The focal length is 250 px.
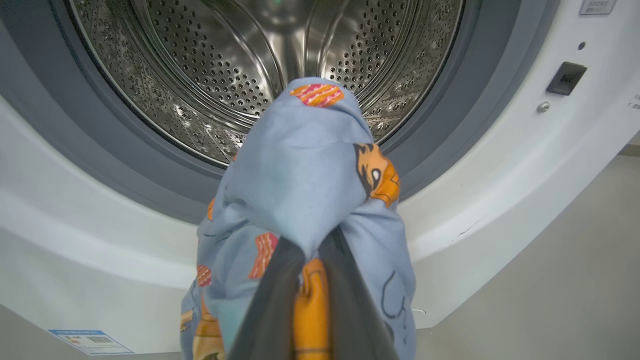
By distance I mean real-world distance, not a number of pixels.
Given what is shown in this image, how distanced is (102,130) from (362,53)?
0.427 meters

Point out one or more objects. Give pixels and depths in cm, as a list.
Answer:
- blue sticker (90, 341): 27.8 cm
- grey gasket (100, 150): 15.1 cm

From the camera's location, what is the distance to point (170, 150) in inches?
8.55

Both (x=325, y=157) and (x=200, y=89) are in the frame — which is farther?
(x=200, y=89)

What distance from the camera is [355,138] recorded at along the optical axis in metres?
0.095

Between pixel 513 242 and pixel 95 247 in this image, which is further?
pixel 513 242

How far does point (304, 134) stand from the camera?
86 mm

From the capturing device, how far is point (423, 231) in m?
0.245

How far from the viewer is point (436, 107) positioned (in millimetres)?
195

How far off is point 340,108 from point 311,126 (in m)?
0.018

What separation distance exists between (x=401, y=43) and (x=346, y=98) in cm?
42.8

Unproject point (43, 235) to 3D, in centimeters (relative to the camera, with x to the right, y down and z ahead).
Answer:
(-20.2, 4.4, 17.0)

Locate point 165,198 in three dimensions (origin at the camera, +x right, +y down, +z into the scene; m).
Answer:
(-0.116, 0.018, 0.184)

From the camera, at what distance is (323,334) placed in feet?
0.203

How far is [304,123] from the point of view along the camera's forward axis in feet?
0.294

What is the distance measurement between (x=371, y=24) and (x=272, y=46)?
0.588 feet

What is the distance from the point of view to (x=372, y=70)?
0.477m

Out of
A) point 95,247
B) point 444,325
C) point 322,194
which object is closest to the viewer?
point 322,194
